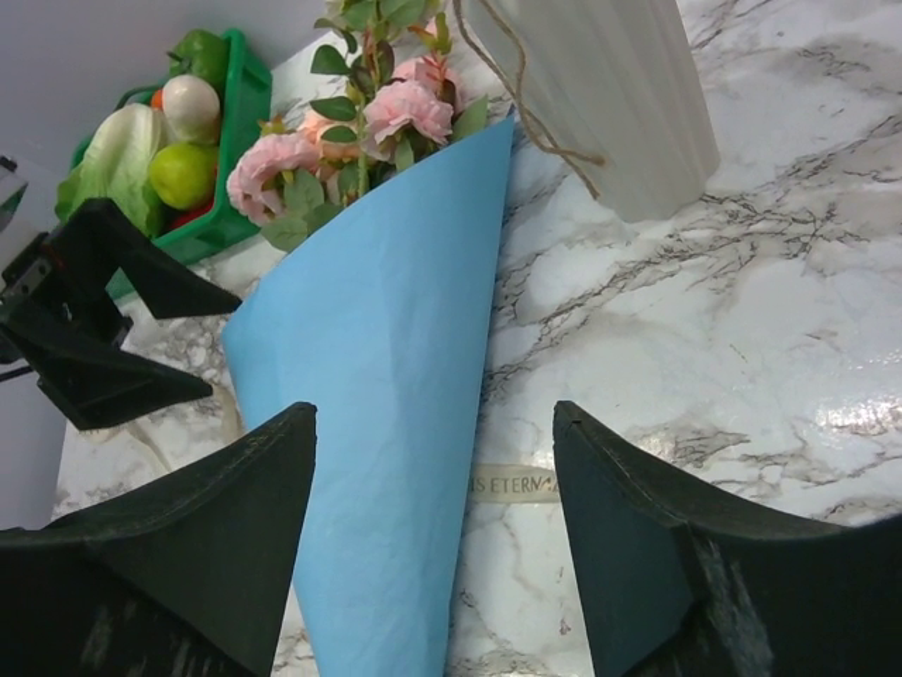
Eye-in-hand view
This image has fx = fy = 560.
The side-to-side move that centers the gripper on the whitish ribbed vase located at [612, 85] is 7.8 cm to the right.
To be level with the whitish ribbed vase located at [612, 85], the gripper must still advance 16.3 cm.
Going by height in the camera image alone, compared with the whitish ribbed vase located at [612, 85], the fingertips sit lower.
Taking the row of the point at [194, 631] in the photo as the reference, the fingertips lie above it.
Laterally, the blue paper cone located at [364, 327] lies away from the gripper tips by 5.2 cm to the left.
